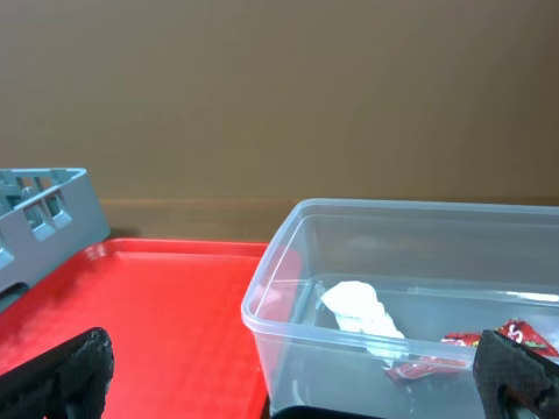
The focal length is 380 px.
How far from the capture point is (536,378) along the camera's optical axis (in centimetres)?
7.0

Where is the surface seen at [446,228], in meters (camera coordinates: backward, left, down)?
(-0.345, -0.156, 0.018)

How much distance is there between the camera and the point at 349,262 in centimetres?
39.5

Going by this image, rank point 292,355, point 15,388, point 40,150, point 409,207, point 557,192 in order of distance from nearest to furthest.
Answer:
point 15,388 < point 292,355 < point 409,207 < point 557,192 < point 40,150

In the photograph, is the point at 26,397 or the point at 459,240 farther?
the point at 459,240

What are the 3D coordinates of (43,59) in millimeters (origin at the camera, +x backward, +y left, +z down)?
(-621, 382, -243)

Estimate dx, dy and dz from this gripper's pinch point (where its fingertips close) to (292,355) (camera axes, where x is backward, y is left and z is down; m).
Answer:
(-0.141, -0.005, 0.057)

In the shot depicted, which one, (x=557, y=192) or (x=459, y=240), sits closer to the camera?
(x=459, y=240)

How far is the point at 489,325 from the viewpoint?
1.093ft

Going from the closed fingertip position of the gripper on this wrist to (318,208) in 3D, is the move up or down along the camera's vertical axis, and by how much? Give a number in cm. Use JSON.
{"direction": "up", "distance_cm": 3.5}

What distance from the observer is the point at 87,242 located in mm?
527

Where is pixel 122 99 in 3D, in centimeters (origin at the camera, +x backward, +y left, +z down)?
(-62.5, 25.5, -18.0)

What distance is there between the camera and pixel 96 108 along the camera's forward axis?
641mm

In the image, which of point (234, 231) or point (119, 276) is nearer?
point (119, 276)

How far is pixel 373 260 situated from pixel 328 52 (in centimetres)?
31.1

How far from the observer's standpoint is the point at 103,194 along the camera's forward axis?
2.353ft

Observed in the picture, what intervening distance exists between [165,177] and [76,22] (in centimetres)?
27.1

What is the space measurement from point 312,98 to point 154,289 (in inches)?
13.63

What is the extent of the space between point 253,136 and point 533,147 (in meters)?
0.420

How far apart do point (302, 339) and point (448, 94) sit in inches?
17.69

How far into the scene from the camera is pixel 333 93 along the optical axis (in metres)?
0.556

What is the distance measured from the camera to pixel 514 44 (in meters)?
0.480

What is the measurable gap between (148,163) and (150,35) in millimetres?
208

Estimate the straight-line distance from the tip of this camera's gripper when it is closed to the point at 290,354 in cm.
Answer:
15.2

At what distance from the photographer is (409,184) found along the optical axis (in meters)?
0.595

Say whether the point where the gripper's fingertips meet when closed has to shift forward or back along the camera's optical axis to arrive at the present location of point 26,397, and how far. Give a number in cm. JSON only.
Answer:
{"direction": "back", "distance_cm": 2.8}

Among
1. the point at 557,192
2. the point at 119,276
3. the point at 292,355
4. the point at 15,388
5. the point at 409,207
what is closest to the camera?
the point at 15,388
